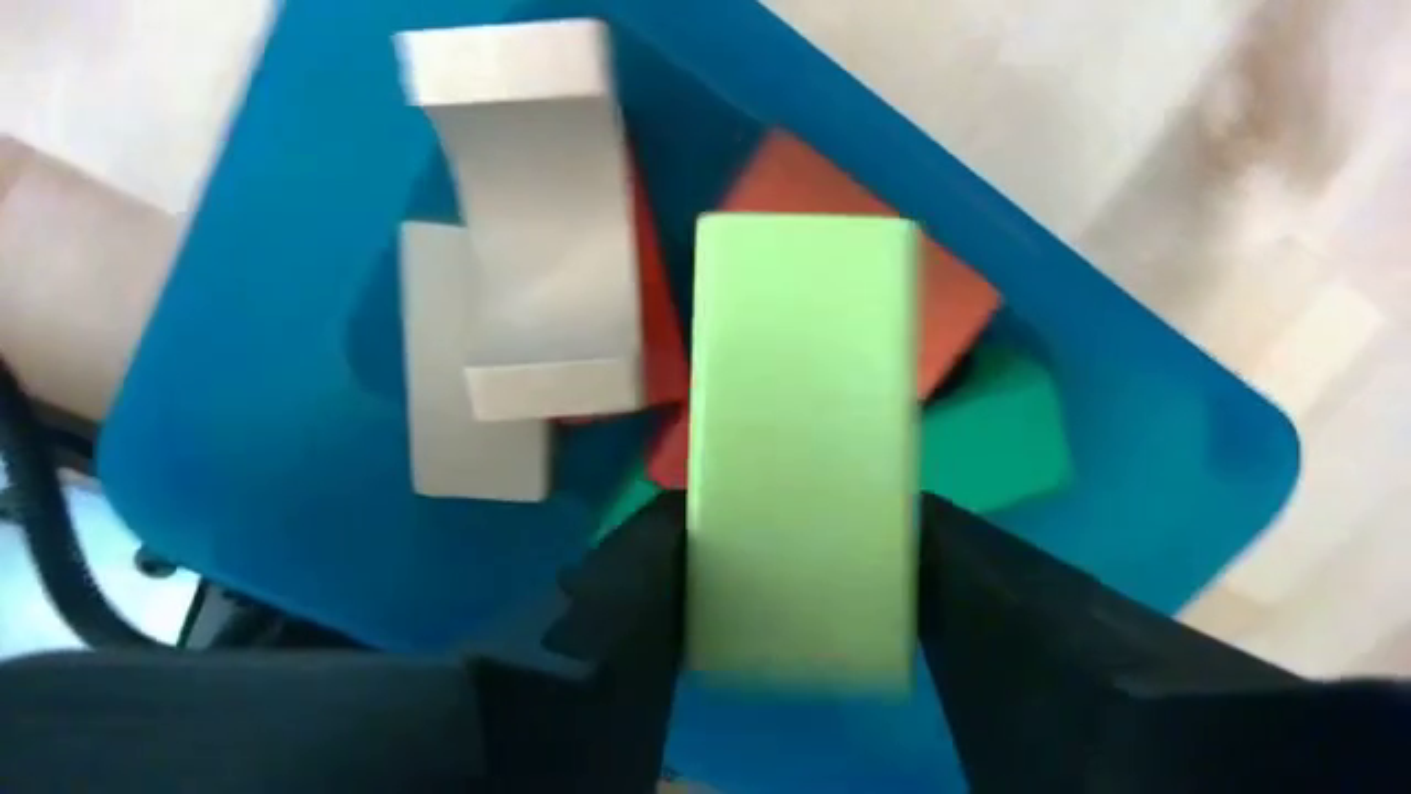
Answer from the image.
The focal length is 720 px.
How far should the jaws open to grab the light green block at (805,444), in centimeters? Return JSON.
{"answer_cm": 2.9}
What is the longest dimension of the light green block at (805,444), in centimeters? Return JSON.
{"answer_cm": 5.9}
